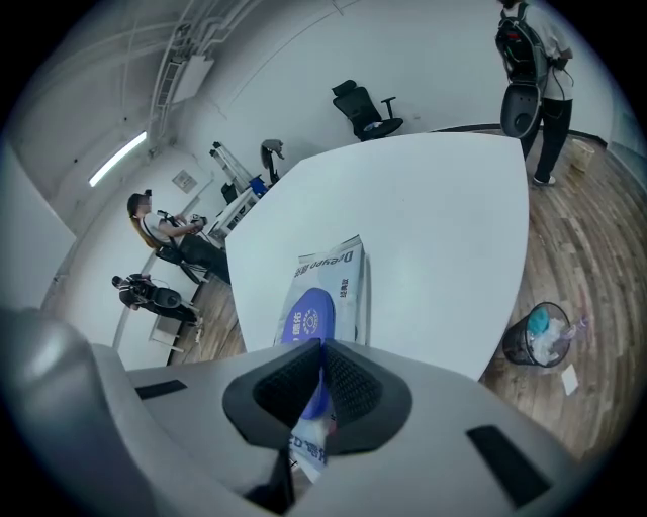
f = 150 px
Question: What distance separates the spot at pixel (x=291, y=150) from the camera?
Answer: 229.7cm

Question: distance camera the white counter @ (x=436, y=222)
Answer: 16.1cm

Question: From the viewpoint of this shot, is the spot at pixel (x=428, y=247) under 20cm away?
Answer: yes

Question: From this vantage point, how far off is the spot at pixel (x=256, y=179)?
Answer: 205.9cm

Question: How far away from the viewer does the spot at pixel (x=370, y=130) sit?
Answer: 152.0cm

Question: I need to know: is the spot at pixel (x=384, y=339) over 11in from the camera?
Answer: no

